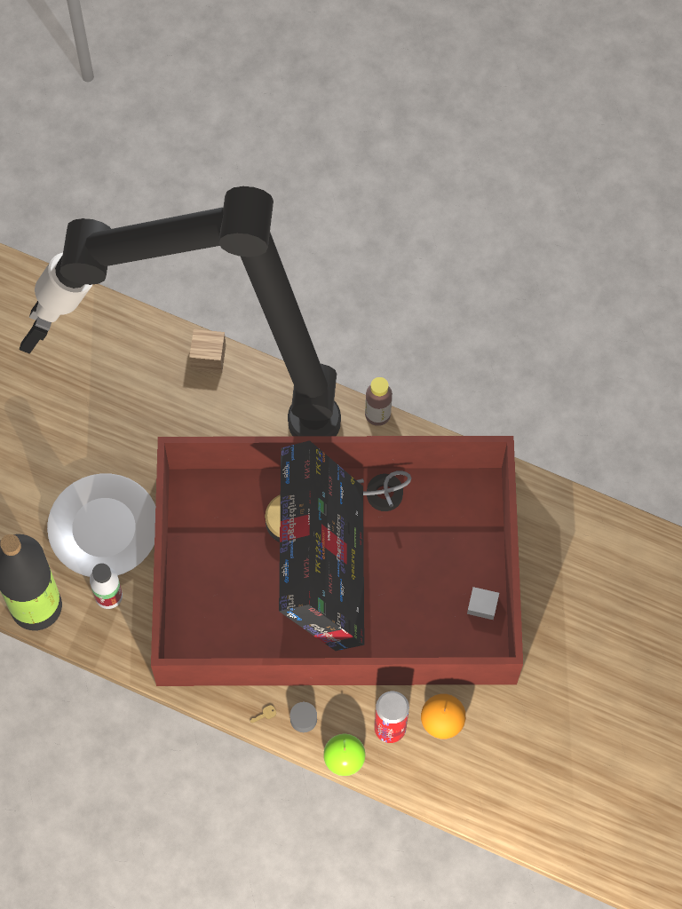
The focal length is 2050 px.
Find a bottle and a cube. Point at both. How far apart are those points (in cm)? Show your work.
Bottle: at (106, 586), depth ≈ 336.5 cm
Cube: at (207, 351), depth ≈ 357.7 cm
Gap in the image plane ≈ 42.6 cm
Depth gap = 357.7 - 336.5 = 21.2 cm
Distance = sqrt(gap in the image plane^2 + depth gap^2) = sqrt(42.6^2 + 21.2^2) = 47.6 cm
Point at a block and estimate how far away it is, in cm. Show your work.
Pixel: (483, 603)
Opposite edges: (470, 600), (496, 606)
Size in pixels = sqrt((496 - 470)^2 + (606 - 600)^2) = 27 px
Real size ≈ 4.5 cm
Distance = focal length * real size / size in pixels = 2050 * 4.5 / 27 = 341.7 cm
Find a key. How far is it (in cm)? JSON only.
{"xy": [265, 714], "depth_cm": 338.3}
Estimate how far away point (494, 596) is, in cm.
344.1
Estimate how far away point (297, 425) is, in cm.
354.6
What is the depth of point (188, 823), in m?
4.140
